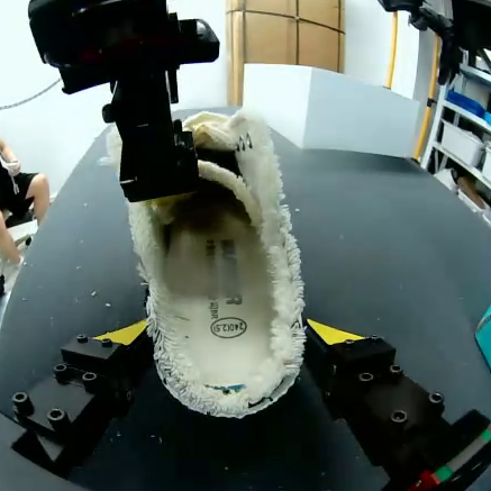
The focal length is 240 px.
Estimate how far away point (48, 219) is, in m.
0.21
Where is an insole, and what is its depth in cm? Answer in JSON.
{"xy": [218, 278], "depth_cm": 12.9}
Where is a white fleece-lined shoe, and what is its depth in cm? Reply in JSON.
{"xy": [218, 252], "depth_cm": 14.2}
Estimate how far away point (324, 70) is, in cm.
27.0
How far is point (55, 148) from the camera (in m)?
1.26
